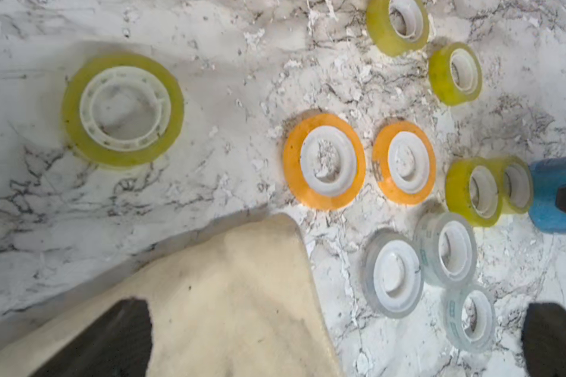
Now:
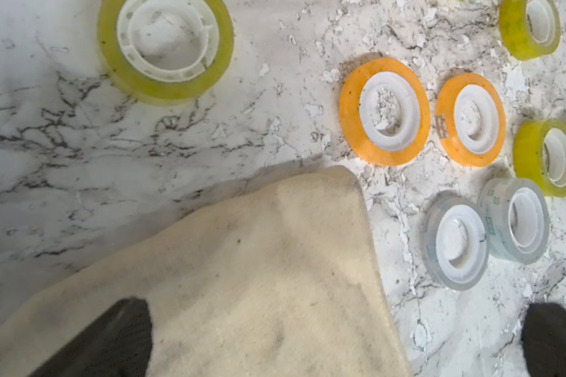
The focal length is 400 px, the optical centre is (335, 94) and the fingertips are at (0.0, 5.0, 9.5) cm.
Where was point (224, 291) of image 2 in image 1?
[176, 334]
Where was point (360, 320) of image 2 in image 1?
[303, 353]
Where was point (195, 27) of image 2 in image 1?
[150, 99]
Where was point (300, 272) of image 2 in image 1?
[247, 312]
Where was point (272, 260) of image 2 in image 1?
[221, 303]
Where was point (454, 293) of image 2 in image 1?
[393, 322]
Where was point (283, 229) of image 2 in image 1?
[231, 274]
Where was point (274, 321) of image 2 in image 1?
[223, 359]
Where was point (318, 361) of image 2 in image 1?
out of view
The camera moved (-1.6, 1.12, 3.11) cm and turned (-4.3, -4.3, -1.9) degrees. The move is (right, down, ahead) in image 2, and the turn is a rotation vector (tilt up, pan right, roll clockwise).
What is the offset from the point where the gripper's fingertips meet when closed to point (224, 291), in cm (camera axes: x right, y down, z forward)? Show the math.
Same point in image 1: (176, 334)
Lens distortion: small
Corrected for the turn = (176, 334) rotated by (4.3, 4.3, 1.9) degrees = (208, 285)
Disparity in x = 208 - 224 = -16 px
Pixels from centre = 208 - 335 = -127 px
Depth = (focal length * move right - pixels from centre * move ahead) / disparity = (400 * (-1.6) - (-127) * 3.11) / (-16) = (-640 - (-394.97)) / (-16) = -245.03 / (-16) = 15.3 cm
Right of the camera ~ -4.3 cm
Down from the camera ~ 7.1 cm
Offset = (right, down, depth) - fingertips = (-4.3, 7.1, 15.3) - (0.0, 5.0, 9.5) = (-4.3, 2.1, 5.8) cm
Would the fingertips close on that exact spot? no
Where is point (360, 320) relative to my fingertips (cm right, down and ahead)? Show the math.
Same point in image 1: (303, 353)
Lens distortion: small
Corrected for the turn = (303, 353) rotated by (4.3, 4.3, 1.9) degrees = (326, 311)
Disparity in x = 326 - 360 = -34 px
Pixels from centre = 326 - 335 = -9 px
Depth = (focal length * move right - pixels from centre * move ahead) / disparity = (400 * (-1.6) - (-9) * 3.11) / (-34) = (-640 - (-27.99)) / (-34) = -612.01 / (-34) = 18.0 cm
Right of the camera ~ 1.1 cm
Down from the camera ~ 9.5 cm
Offset = (right, down, depth) - fingertips = (1.1, 9.5, 18.0) - (0.0, 5.0, 9.5) = (1.1, 4.5, 8.5) cm
Would the fingertips close on that exact spot? no
